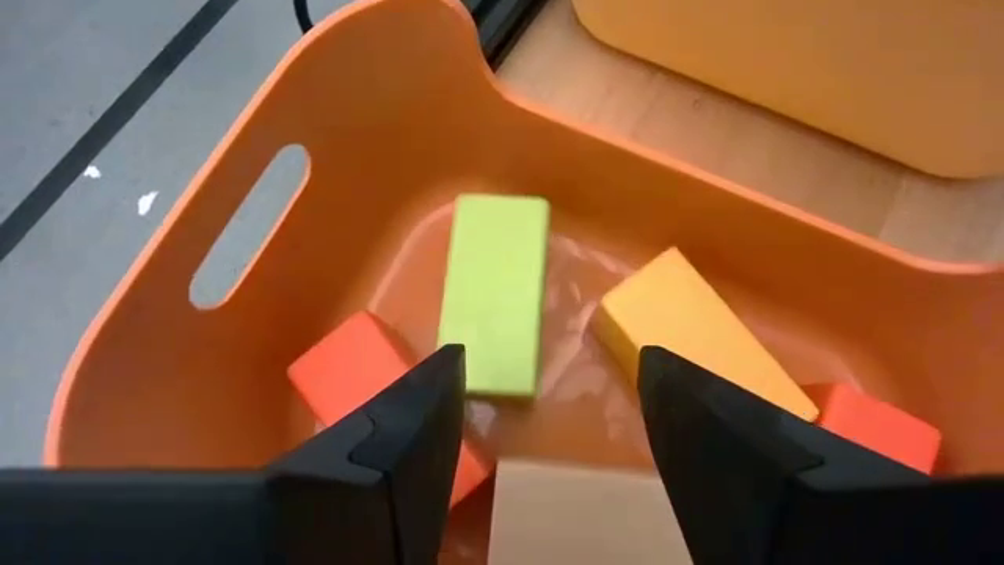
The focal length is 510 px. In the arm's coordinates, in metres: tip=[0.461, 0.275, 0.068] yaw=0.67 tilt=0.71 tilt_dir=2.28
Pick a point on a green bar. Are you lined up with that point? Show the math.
Green bar: at (494, 292)
Spot straight below the gripper: (545, 412)
Error right in the image ≈ -0.014 m
Error up in the image ≈ 0.030 m
Image right, in the arm's axes = (cos(yaw), sin(yaw)) = (cos(0.67), sin(0.67)) = (0.784, 0.621)
Image up, in the arm's axes = (-sin(yaw), cos(yaw)) = (-0.621, 0.784)
Move = error right · image right + error up · image up = -0.014 · (0.784, 0.621) + 0.030 · (-0.621, 0.784) = (-0.030, 0.015) m
Target = tip + move = (0.461, 0.275) + (-0.030, 0.015) = (0.431, 0.290) m
Length of the move = √((-0.030)² + 0.015²) = 0.034 m
Lined up (within 0.02 m)? 0.034 ≥ 0.02, so no
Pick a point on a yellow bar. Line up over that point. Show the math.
Yellow bar: at (698, 330)
Spot straight below the gripper: (545, 412)
Error right in the image ≈ 0.043 m
Error up in the image ≈ 0.018 m
Image right, in the arm's axes = (cos(yaw), sin(yaw)) = (cos(0.67), sin(0.67)) = (0.784, 0.621)
Image up, in the arm's axes = (-sin(yaw), cos(yaw)) = (-0.621, 0.784)
Move = error right · image right + error up · image up = 0.043 · (0.784, 0.621) + 0.018 · (-0.621, 0.784) = (0.023, 0.041) m
Target = tip + move = (0.461, 0.275) + (0.023, 0.041) = (0.484, 0.316) m
Length of the move = √(0.023² + 0.041²) = 0.047 m
Already lined up (within 0.02 m)? 0.047 ≥ 0.02, so no
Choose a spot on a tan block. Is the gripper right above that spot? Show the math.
Tan block: at (557, 510)
Spot straight below the gripper: (545, 412)
Error right in the image ≈ 0.002 m
Error up in the image ≈ -0.028 m
Image right, in the arm's axes = (cos(yaw), sin(yaw)) = (cos(0.67), sin(0.67)) = (0.784, 0.621)
Image up, in the arm's axes = (-sin(yaw), cos(yaw)) = (-0.621, 0.784)
Move = error right · image right + error up · image up = 0.002 · (0.784, 0.621) + (-0.028) · (-0.621, 0.784) = (0.019, -0.021) m
Target = tip + move = (0.461, 0.275) + (0.019, -0.021) = (0.480, 0.254) m
Length of the move = √(0.019² + (-0.021)²) = 0.028 m
Lined up (within 0.02 m)? 0.028 ≥ 0.02, so no
